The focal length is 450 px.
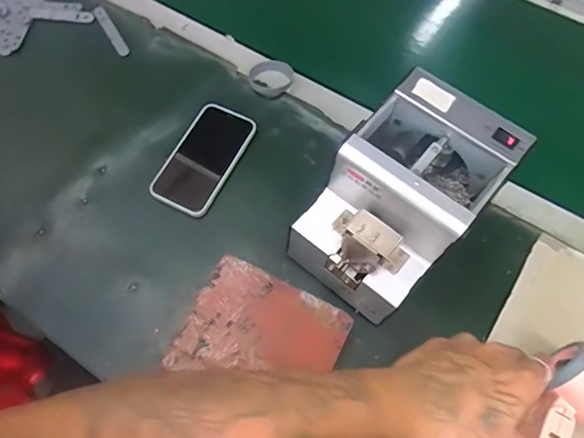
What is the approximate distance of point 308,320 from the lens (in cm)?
43.1

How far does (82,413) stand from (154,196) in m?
0.280

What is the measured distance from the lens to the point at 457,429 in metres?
0.318

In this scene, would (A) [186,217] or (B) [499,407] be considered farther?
(A) [186,217]

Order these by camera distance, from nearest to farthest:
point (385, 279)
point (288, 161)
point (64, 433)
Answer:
point (64, 433) < point (385, 279) < point (288, 161)

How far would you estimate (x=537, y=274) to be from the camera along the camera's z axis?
1.673ft

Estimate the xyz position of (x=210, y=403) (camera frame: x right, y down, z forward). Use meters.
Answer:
(-0.059, 0.133, 0.313)

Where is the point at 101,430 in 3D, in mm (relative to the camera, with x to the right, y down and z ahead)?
(-124, 138, 277)

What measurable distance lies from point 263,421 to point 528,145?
12.28 inches

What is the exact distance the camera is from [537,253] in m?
0.520

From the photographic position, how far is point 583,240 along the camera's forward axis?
533 millimetres

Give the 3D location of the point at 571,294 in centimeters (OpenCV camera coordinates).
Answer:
(29.2, 8.1, 50.4)

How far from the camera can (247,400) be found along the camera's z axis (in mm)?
316

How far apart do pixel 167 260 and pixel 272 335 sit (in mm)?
151

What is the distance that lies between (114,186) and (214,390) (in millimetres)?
295

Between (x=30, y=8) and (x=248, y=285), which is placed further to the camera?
(x=30, y=8)

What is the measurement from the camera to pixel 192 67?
1.985ft

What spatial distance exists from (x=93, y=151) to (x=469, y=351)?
18.59 inches

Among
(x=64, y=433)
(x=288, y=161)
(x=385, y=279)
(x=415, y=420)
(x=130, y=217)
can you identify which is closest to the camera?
(x=64, y=433)

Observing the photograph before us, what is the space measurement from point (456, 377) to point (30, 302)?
1.382ft

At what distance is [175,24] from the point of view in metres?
0.635

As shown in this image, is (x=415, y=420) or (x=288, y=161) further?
(x=288, y=161)

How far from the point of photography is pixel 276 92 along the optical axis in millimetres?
588
